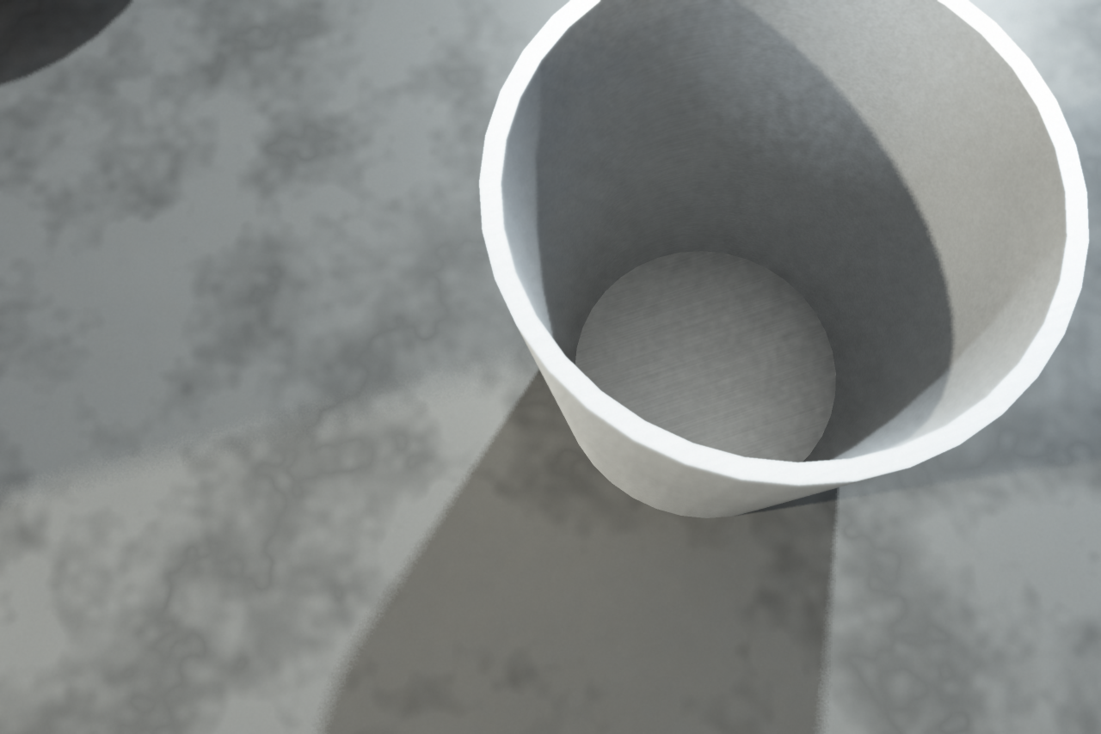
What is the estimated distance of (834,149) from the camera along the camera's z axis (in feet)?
0.722

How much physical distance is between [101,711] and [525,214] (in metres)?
0.130

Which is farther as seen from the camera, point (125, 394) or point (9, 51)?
point (9, 51)

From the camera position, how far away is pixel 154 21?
283mm

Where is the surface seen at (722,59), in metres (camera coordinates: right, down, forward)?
(0.029, -0.052, 0.207)

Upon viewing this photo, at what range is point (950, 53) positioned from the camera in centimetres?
18.7

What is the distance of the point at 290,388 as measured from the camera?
0.836 feet

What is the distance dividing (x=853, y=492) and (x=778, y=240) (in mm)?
54

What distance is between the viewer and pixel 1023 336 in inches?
6.73

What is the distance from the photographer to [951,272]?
0.672 ft

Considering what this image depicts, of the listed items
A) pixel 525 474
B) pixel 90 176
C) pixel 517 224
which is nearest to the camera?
pixel 517 224

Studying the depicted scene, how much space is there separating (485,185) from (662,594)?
10.5cm

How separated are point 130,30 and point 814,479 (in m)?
0.203

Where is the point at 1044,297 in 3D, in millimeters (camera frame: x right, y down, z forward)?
(70, -10, 171)

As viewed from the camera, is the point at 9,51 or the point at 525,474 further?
the point at 9,51

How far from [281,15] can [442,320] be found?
0.281 feet

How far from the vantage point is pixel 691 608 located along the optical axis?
0.241 m

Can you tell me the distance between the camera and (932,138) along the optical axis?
0.201 m

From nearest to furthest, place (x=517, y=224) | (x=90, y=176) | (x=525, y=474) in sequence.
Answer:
(x=517, y=224), (x=525, y=474), (x=90, y=176)

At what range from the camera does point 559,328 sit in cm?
23.0

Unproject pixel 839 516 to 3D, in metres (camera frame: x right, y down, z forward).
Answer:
(0.059, 0.030, 0.248)
